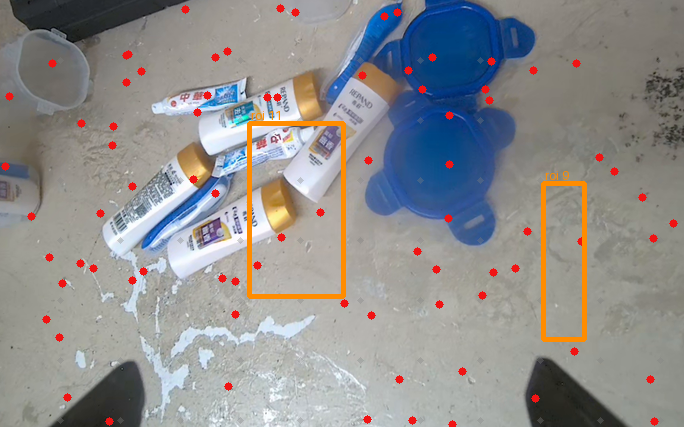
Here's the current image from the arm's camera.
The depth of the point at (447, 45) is 33.4 cm.
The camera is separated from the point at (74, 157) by 44.9 cm.
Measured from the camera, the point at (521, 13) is 32.6 cm away.
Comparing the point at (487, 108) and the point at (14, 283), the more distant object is the point at (14, 283).
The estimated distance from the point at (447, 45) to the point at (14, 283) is 51.1 cm.
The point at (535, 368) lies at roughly 10.2 cm from the camera.
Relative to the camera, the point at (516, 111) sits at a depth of 31.8 cm.
